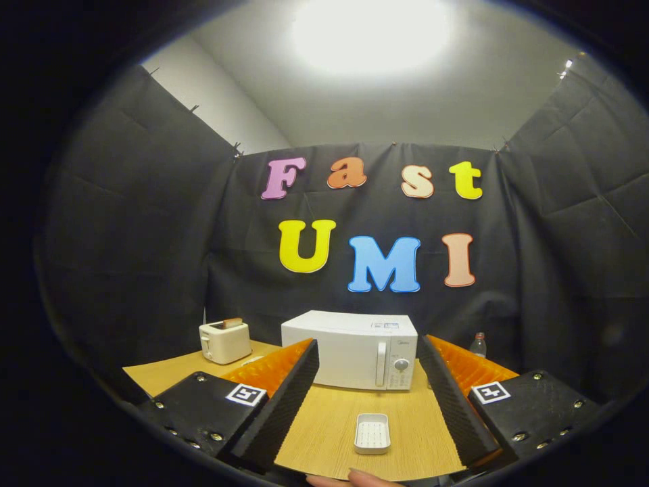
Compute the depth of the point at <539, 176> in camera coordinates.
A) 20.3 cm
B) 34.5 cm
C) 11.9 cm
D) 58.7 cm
D

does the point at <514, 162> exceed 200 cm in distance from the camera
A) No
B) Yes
A

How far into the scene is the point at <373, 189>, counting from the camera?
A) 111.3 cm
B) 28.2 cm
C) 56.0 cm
A

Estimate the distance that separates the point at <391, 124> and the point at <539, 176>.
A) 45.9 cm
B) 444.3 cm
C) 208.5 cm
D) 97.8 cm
C

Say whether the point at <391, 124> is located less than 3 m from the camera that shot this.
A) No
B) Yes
B

